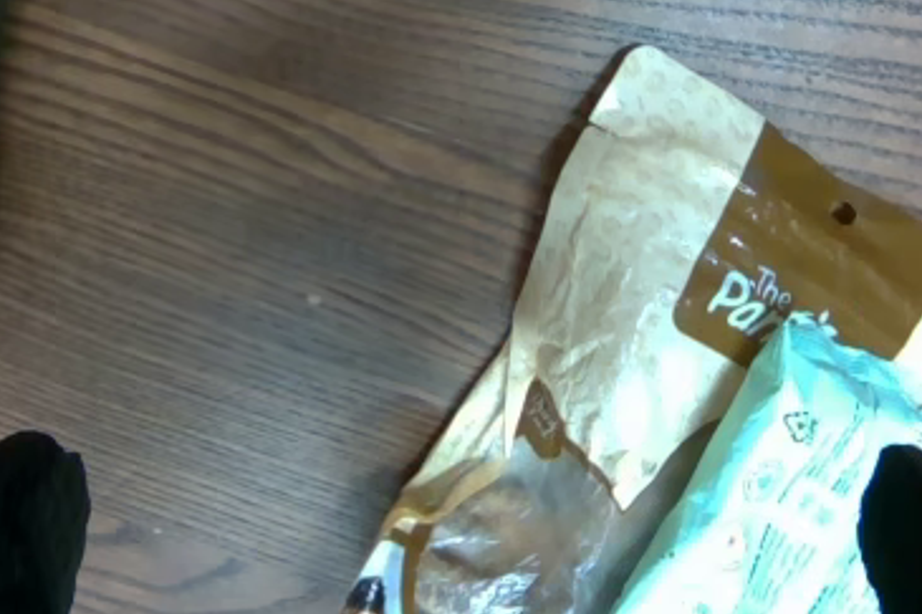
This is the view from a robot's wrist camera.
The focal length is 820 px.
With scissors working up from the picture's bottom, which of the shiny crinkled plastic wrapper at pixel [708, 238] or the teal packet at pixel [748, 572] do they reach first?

the teal packet

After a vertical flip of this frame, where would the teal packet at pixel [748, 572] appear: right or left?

right

